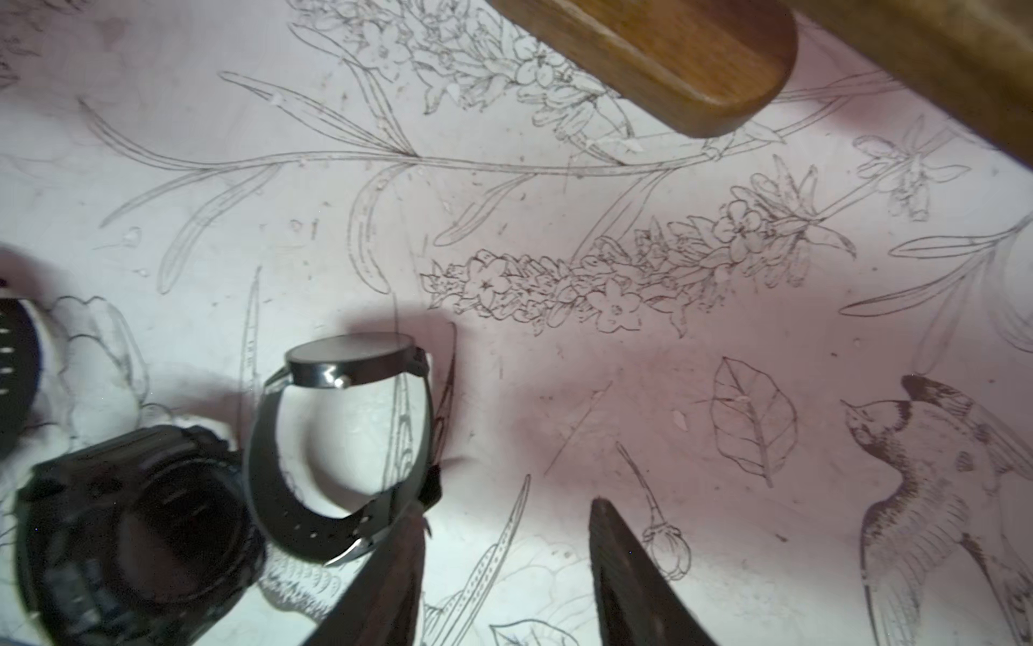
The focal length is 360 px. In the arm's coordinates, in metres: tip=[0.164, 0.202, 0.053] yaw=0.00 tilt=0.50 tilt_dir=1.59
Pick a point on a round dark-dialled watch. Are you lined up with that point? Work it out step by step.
Round dark-dialled watch: at (310, 528)
Going straight down, the gripper lands at: (510, 459)
Gap right in the image ≈ -0.071 m
Gap up in the image ≈ -0.018 m
Image right, in the arm's axes = (cos(yaw), sin(yaw)) = (cos(0.00), sin(0.00)) = (1.000, 0.000)
Image up, in the arm's axes = (-sin(yaw), cos(yaw)) = (0.000, 1.000)
Move = gap right × image right + gap up × image up = -0.071 × (1.000, 0.000) + (-0.018) × (0.000, 1.000) = (-0.071, -0.018) m
Target = tip + move = (0.164, 0.202) + (-0.071, -0.018) = (0.093, 0.184) m
Distance to move = √((-0.071)² + (-0.018)²) = 0.073 m
Lined up (within 0.02 m)? 0.073 ≥ 0.02, so no
